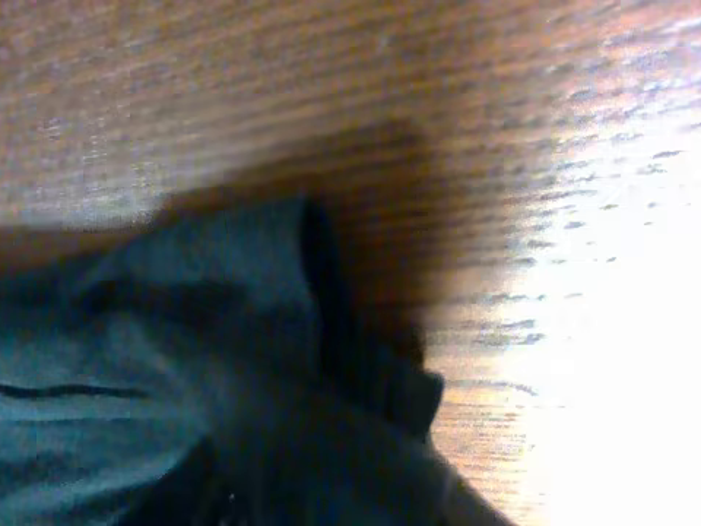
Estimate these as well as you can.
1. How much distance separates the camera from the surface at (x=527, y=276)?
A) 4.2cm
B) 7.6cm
B
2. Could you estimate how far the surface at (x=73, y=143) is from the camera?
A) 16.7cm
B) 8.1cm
B
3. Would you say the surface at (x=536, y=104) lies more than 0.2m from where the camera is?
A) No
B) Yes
A
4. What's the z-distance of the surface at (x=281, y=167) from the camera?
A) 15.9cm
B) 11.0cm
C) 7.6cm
C
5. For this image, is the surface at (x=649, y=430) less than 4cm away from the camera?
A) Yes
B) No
B
